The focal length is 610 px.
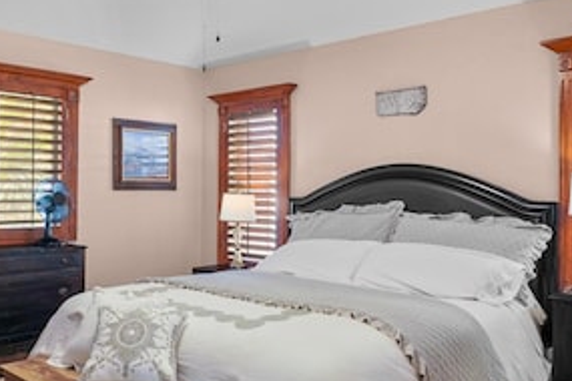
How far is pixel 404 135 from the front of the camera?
4.57 meters

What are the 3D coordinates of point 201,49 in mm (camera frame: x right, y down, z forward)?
(-780, -1279, 5492)

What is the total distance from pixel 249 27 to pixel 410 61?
1.32m

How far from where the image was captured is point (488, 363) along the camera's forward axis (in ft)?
9.63

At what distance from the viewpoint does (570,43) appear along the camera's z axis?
3.84 metres

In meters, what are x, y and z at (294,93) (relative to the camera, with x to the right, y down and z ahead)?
(0.04, -0.81, 5.18)

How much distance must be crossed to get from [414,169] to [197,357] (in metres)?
2.47

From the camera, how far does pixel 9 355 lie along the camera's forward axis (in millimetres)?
3932

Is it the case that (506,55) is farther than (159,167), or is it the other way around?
(159,167)

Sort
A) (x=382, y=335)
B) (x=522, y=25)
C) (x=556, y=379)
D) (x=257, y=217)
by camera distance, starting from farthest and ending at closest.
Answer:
(x=257, y=217)
(x=522, y=25)
(x=556, y=379)
(x=382, y=335)

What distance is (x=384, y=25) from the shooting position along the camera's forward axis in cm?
462

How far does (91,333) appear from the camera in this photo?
8.92 ft

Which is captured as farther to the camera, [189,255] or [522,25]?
[189,255]

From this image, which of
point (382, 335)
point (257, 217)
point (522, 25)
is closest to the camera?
point (382, 335)

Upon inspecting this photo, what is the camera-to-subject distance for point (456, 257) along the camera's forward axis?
353cm

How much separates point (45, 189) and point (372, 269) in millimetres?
2547

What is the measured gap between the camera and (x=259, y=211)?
17.5 ft

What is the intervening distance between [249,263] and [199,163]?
44.2 inches

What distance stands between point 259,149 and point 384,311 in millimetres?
2814

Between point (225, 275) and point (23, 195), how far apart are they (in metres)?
1.77

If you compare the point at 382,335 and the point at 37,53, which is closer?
the point at 382,335

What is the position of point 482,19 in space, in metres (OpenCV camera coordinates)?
(1.23, -1.11, 4.23)

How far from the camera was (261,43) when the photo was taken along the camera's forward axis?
522 centimetres
